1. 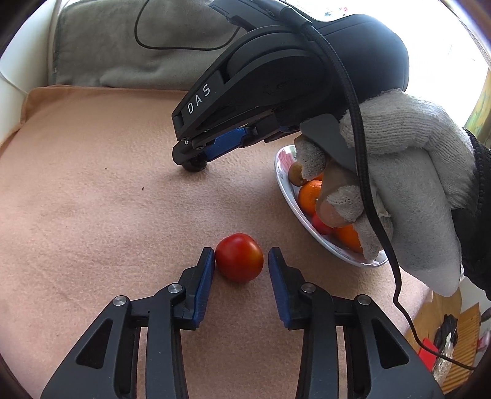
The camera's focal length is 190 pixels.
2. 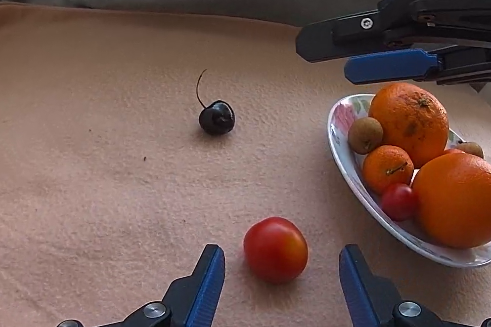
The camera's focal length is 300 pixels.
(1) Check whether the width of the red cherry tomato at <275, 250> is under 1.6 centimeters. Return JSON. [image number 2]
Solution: {"estimate": false}
